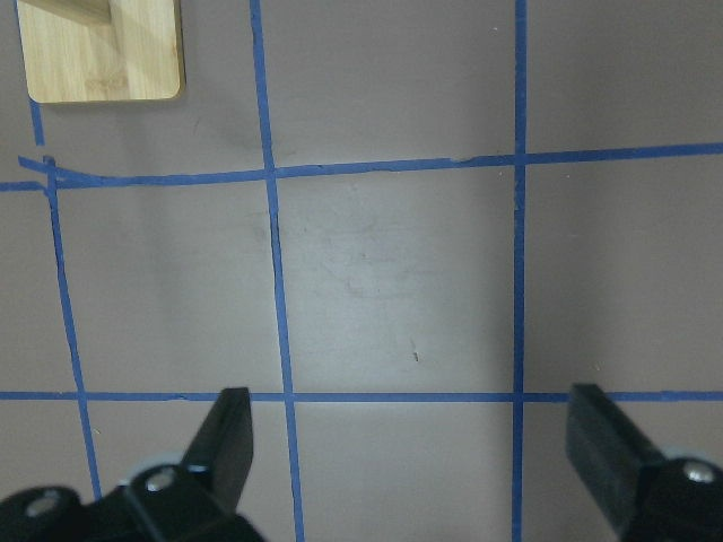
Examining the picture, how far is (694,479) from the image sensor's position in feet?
0.335

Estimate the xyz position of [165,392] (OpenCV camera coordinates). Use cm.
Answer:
(-21.4, 13.0, 55.6)

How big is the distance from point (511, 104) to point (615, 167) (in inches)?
4.37

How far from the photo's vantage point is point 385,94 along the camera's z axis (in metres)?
0.486

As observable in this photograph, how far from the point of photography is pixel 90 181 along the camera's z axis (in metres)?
0.530

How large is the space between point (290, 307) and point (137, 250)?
0.169 metres

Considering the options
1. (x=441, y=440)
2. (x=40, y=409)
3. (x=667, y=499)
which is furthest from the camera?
(x=40, y=409)

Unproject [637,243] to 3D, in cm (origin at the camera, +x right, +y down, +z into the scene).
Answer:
(25.3, -2.5, 48.7)

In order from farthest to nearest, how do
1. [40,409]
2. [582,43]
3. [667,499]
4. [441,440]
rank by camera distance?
1. [40,409]
2. [441,440]
3. [582,43]
4. [667,499]

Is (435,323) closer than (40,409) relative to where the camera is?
Yes

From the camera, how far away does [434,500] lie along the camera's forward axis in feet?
1.773

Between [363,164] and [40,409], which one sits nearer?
[363,164]

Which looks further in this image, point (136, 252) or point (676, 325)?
point (136, 252)

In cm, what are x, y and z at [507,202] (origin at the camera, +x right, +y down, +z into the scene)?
(13.2, -6.3, 49.0)

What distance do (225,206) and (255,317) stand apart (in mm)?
117

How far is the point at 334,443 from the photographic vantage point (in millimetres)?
543

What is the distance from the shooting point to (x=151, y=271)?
538 mm

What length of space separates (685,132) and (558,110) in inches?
4.62

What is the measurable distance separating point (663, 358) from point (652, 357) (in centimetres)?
1.1

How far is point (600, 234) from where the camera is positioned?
0.486 metres

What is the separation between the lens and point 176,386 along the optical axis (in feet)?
1.815

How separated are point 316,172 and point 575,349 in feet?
0.992

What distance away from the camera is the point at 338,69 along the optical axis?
487 mm
